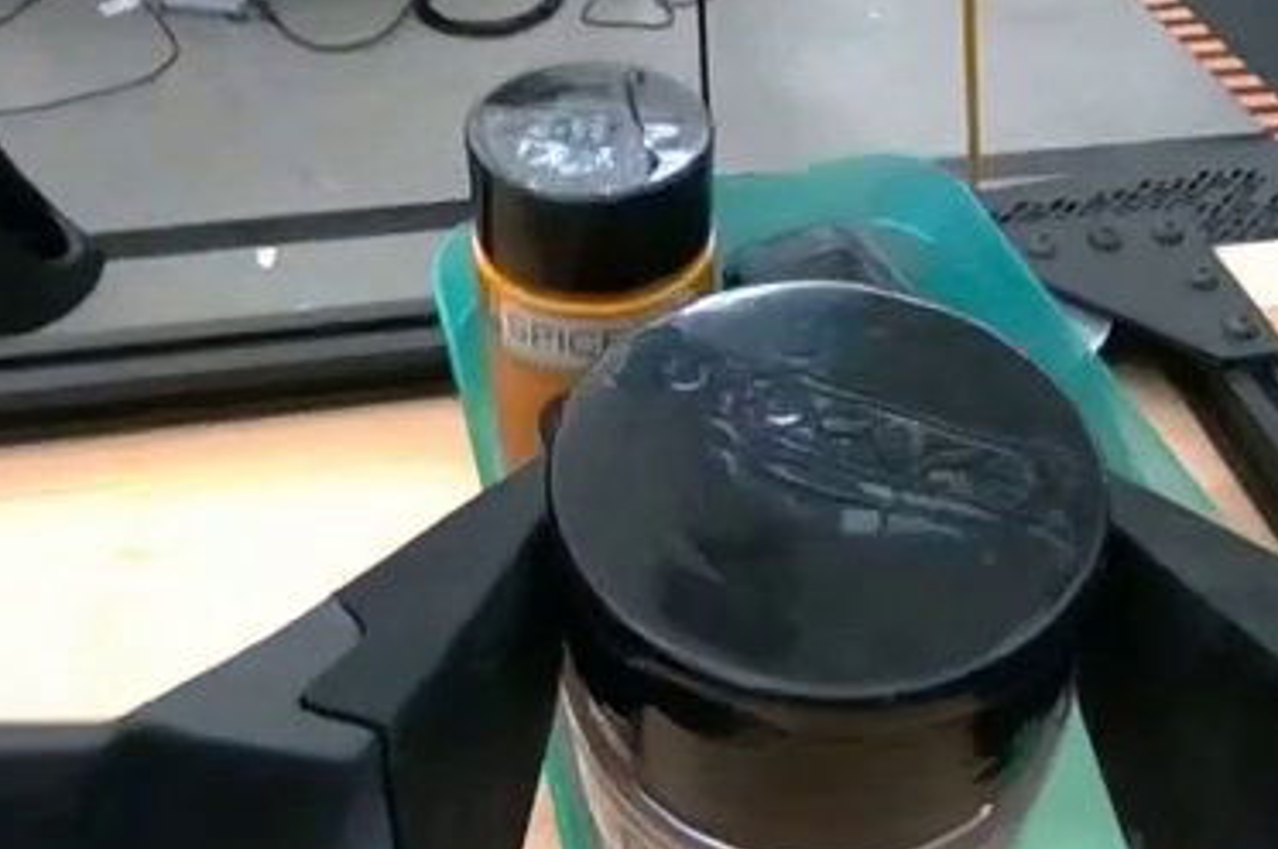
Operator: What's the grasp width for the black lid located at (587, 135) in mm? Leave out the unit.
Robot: 40
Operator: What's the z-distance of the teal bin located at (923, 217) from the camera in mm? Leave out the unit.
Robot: 263
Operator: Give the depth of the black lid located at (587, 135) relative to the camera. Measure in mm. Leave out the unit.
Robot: 193
